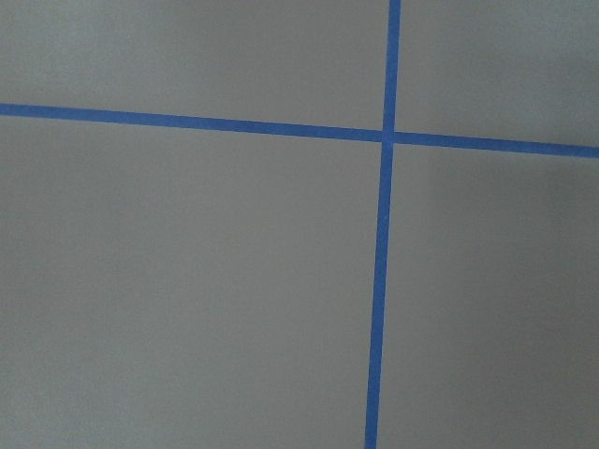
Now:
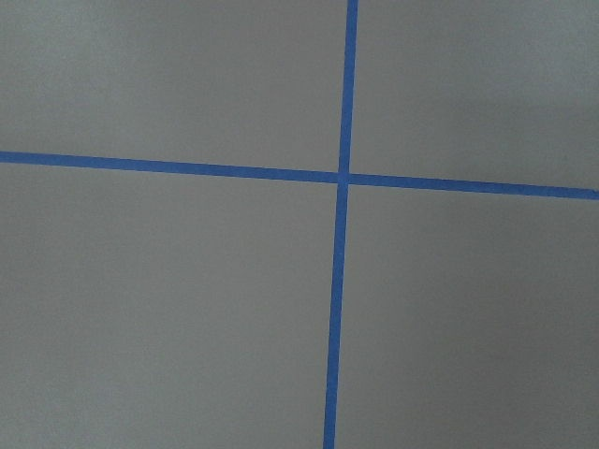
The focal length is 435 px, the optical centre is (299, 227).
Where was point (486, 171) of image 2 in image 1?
[540, 131]
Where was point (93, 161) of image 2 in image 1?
[118, 116]
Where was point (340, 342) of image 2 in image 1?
[384, 313]
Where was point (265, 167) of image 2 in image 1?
[304, 125]
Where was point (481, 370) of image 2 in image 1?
[535, 344]
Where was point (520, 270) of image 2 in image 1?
[576, 237]
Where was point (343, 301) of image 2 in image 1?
[387, 269]
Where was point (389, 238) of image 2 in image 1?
[437, 202]
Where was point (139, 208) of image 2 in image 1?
[168, 167]
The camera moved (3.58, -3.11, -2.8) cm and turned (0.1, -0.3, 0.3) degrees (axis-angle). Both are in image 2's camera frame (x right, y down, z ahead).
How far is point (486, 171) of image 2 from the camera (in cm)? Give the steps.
Same point in image 1: (540, 131)
Lens distortion: small
With the camera's turn undone = (540, 131) rotated by (-0.1, 0.3, -0.3) degrees = (542, 130)
Parallax in x = 542 − 486 = 56 px
Pixels from centre = 542 − 299 = 243 px
Depth = (focal length × move right − pixels from centre × move ahead) ÷ parallax = (435 × 3.58 − 243 × (-2.8)) ÷ 56 = (1557.3 − (-680.4)) ÷ 56 = 2237.7 ÷ 56 = 40.0 cm
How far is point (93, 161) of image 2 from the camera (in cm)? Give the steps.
Same point in image 1: (118, 116)
Lens distortion: small
With the camera's turn undone = (118, 116) rotated by (-0.1, 0.3, -0.3) degrees = (120, 118)
Parallax in y = 118 − 161 = -43 px
Pixels from centre = 118 − 227 = -109 px
Depth = (focal length × move down − pixels from centre × move ahead) ÷ parallax = (435 × (-3.11) − (-109) × (-2.8)) ÷ (-43) = (-1352.85 − 305.2) ÷ (-43) = -1658.05 ÷ (-43) = 38.6 cm
